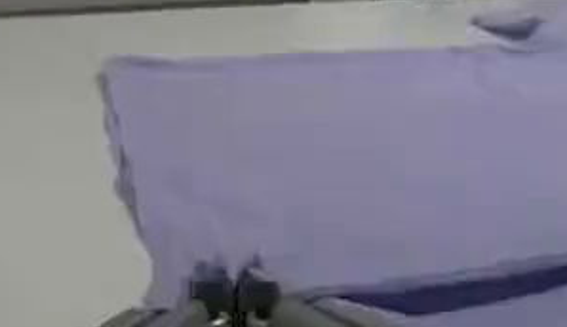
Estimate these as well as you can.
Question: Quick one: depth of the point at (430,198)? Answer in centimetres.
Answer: 31.5

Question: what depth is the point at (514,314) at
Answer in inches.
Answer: 9.8

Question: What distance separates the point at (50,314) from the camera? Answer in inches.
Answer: 8.9

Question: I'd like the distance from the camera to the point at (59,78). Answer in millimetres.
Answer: 420

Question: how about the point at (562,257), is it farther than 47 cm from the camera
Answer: no

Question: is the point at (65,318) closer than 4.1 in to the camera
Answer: no

